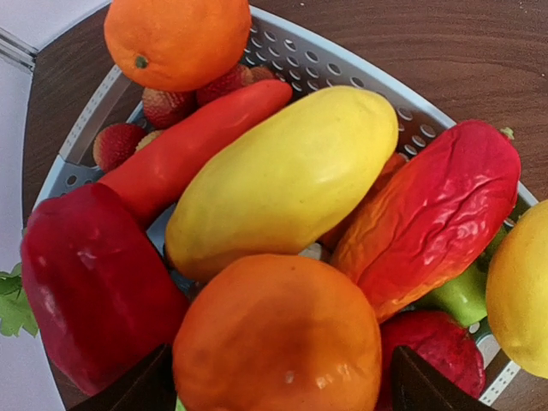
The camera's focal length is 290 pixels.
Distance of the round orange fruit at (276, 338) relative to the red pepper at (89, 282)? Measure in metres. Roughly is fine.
0.07m
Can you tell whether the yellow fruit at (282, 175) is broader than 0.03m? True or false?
True
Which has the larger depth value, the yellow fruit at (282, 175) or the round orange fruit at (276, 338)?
Probably the yellow fruit.
